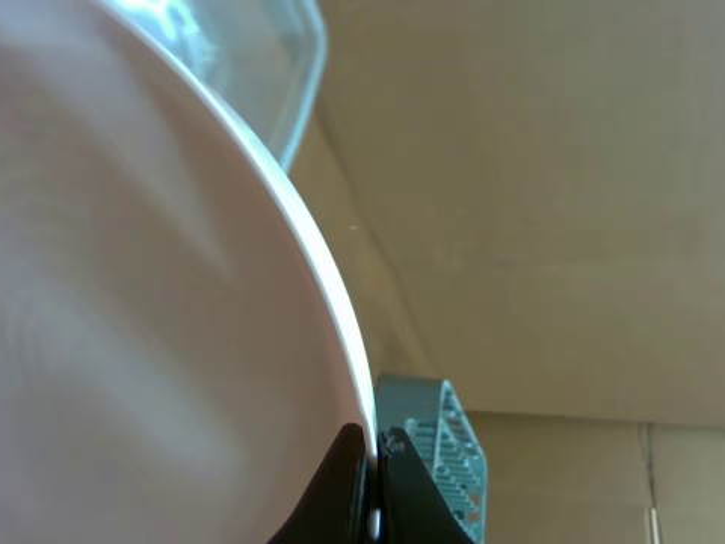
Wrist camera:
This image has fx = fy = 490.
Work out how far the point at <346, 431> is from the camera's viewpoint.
Approx. 3.4 in.
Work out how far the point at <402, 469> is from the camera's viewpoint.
Approx. 2.9 in.
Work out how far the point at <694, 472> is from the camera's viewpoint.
Approx. 42.0 in.
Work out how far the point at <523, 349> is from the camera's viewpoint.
Approx. 37.7 in.
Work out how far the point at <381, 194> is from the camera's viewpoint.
Approx. 26.8 in.
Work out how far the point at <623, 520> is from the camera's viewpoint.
Approx. 41.9 in.
